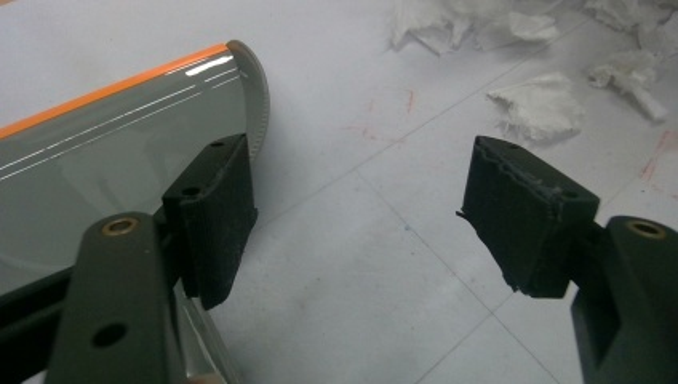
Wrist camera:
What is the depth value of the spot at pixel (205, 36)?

25.0 cm.

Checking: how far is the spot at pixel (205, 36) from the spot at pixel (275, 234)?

17.1 cm.

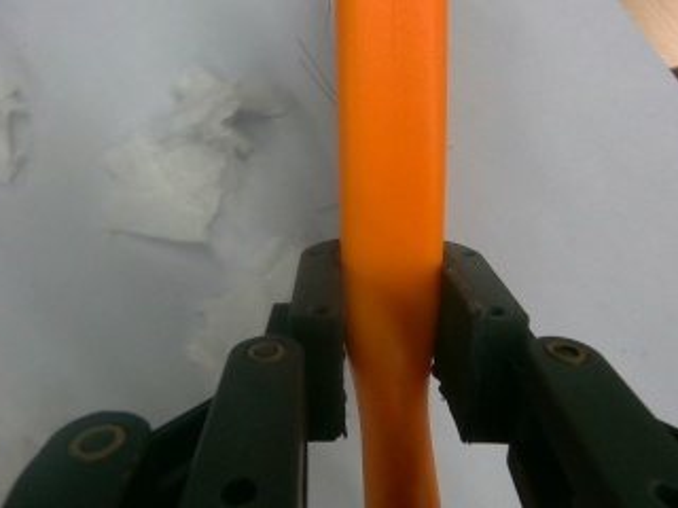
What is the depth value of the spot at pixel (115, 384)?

15.3 cm.

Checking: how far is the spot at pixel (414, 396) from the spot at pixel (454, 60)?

13.5 cm.

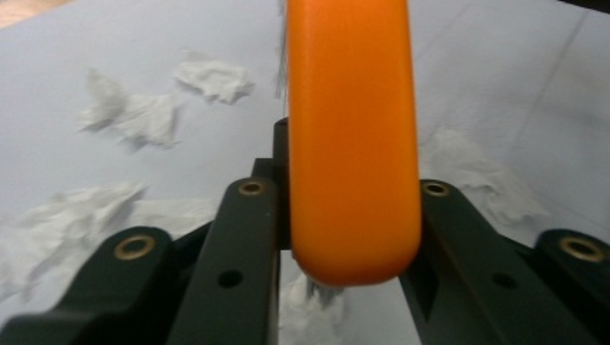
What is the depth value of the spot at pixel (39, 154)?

19.3 cm.

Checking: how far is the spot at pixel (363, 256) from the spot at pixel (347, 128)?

2.7 cm.

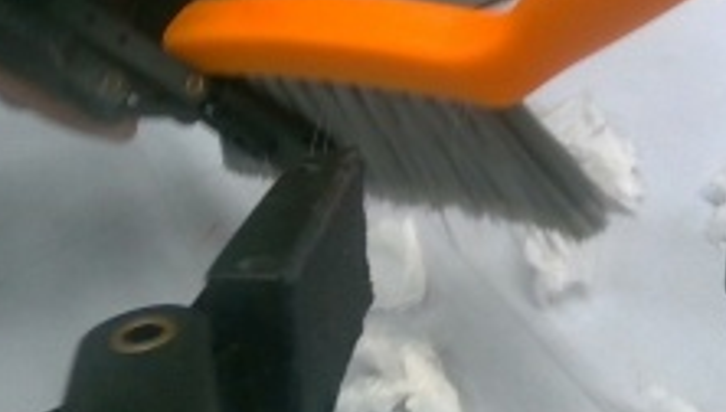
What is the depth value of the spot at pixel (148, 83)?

21.6 cm.

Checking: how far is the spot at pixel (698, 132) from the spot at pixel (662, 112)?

2.1 cm.

